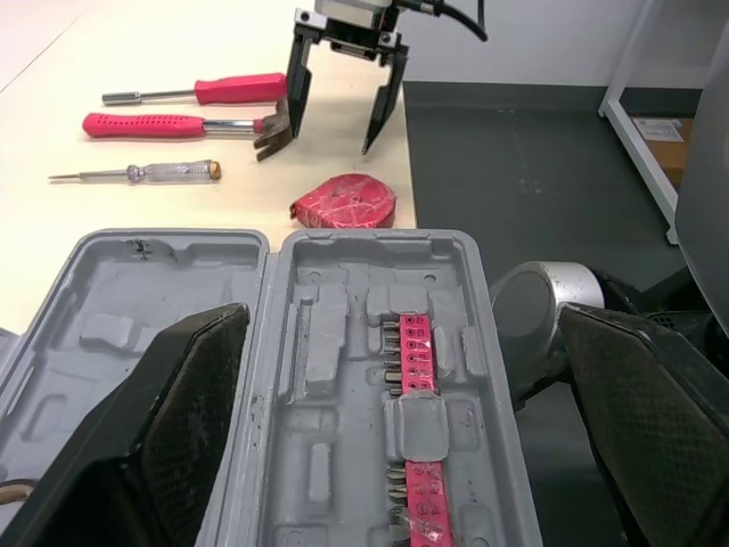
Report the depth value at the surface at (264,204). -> Depth: 32.2 cm.
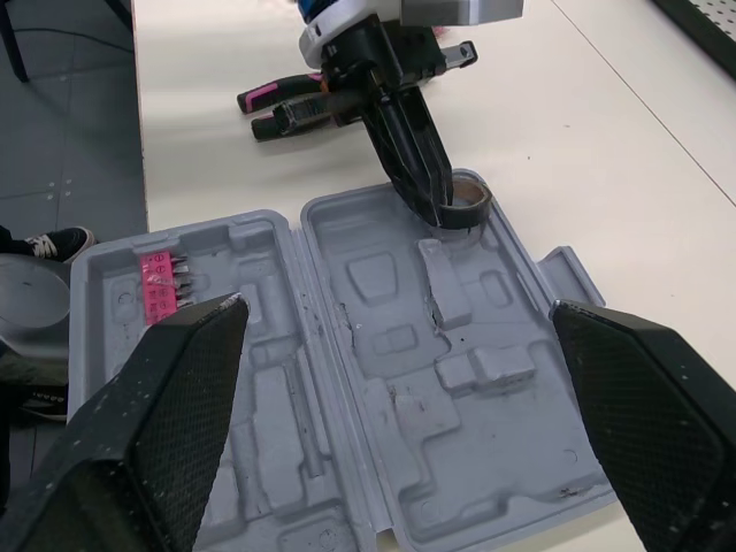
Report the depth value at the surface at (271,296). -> Depth: 24.8 cm.
